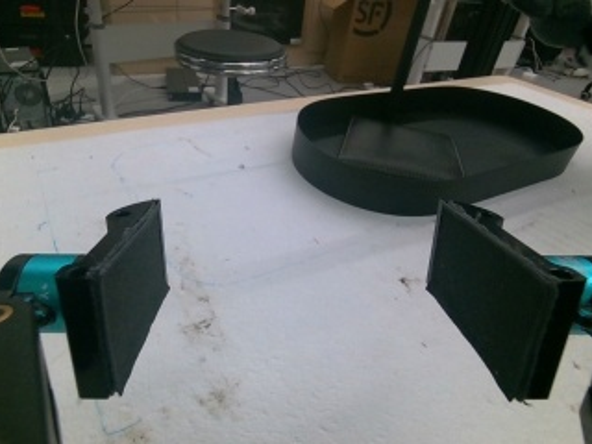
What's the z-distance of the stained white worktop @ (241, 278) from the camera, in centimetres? About 22.3 cm.
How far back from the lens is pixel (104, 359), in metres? About 0.071 m.
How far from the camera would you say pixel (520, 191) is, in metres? About 0.349 m.
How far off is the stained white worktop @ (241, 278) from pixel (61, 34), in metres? About 2.459 m.
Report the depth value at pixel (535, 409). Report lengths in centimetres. About 18.5 cm.
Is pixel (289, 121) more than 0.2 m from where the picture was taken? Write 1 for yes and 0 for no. 1
